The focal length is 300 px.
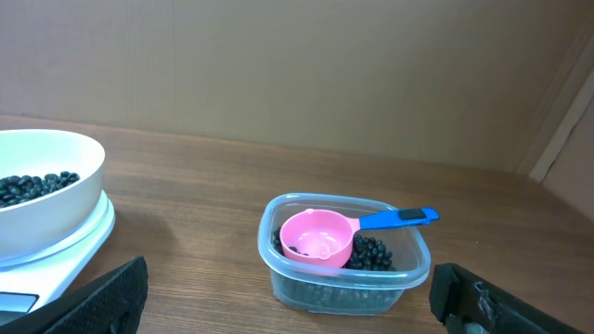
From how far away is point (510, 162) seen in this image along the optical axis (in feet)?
2.146

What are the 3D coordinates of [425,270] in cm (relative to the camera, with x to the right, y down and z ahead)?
(11.5, 9.1, 26.0)

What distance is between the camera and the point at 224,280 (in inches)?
12.28

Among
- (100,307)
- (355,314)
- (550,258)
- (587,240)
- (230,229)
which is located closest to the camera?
(100,307)

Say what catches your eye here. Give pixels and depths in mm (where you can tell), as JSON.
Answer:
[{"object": "pink scoop", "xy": [316, 238], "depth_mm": 317}, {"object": "clear tub", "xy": [340, 295]}]

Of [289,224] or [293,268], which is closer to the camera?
[293,268]

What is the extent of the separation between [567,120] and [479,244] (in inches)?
15.47

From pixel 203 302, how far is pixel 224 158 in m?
0.305

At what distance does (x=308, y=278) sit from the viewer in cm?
24.5

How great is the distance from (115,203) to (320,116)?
0.390m

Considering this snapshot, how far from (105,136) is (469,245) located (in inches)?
25.23

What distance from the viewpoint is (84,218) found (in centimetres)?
30.1

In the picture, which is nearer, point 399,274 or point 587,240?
point 399,274

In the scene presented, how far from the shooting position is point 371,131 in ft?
2.044

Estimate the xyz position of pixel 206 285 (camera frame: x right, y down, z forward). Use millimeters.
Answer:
(-89, 121, 305)

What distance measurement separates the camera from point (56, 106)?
600mm

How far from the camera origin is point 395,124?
616 millimetres

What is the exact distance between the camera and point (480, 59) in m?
0.557
